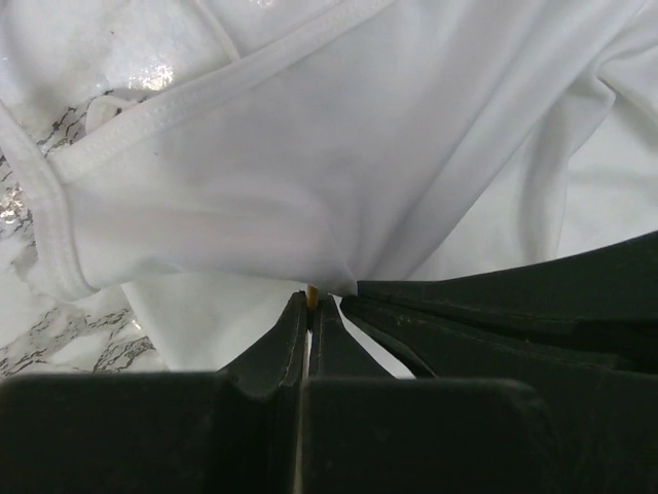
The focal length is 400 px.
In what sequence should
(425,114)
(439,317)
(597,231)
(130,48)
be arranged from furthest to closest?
(597,231), (425,114), (130,48), (439,317)

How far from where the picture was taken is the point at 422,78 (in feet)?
0.462

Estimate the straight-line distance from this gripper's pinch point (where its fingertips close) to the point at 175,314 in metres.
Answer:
0.056

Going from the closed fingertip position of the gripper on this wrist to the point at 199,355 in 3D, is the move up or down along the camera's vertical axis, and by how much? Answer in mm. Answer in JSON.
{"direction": "down", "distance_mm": 24}

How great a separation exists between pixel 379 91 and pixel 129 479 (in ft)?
0.448

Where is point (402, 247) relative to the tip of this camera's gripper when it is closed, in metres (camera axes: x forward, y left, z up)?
(0.009, -0.034, 0.020)

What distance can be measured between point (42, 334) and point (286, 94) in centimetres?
12.8

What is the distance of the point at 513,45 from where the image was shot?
0.456 feet

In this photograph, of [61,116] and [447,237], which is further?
[447,237]

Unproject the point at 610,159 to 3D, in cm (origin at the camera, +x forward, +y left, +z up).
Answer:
(18.4, -12.9, 4.3)

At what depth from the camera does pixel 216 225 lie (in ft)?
0.424

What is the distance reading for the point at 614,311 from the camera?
63mm

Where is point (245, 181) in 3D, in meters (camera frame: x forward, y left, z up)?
(0.135, 0.029, 0.023)

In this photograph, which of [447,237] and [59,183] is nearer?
[59,183]

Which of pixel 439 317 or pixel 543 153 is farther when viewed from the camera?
pixel 543 153

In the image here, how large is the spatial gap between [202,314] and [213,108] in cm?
8.0

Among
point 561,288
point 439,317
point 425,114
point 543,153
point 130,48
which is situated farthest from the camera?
point 543,153

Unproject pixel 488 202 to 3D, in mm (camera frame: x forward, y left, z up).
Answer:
(177, -69, 22)

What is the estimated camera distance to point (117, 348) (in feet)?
0.532

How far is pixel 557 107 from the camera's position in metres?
0.161

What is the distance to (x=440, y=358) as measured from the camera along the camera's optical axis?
0.283ft

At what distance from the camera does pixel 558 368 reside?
62 mm

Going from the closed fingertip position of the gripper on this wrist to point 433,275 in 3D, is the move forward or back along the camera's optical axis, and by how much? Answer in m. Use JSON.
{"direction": "forward", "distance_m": 0.036}

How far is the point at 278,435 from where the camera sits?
0.052 m

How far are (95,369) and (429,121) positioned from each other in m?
0.164

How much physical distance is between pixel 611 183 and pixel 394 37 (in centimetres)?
13.2

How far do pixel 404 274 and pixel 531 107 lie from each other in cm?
7.9
